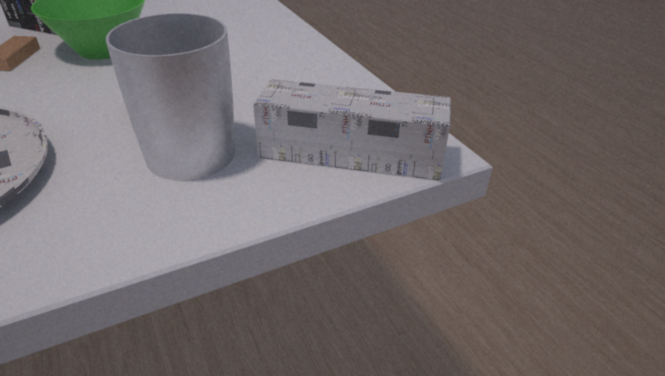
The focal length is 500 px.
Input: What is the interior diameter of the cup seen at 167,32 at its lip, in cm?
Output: 6.8
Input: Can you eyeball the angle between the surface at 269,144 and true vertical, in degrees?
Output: 0
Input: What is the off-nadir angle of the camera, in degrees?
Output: 52
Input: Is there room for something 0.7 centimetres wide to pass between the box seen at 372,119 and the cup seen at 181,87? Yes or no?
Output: yes
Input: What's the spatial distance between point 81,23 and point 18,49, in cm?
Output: 8.3
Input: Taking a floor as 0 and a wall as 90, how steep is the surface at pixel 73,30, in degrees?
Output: 60
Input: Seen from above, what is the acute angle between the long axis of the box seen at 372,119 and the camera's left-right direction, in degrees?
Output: 11
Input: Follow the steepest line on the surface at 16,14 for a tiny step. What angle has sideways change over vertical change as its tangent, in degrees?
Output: 0
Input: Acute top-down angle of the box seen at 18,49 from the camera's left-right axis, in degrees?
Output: 87
